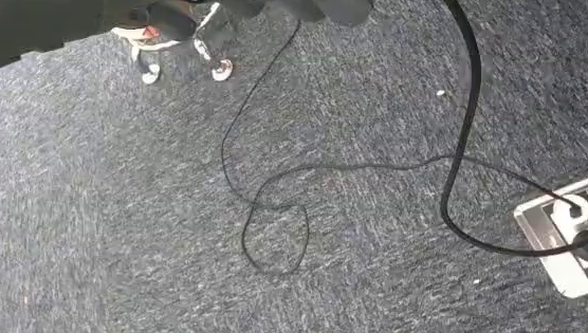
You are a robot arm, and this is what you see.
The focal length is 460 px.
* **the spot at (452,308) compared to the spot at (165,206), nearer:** spot at (452,308)
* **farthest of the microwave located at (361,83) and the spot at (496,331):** Microwave not found.
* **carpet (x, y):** (117,251)
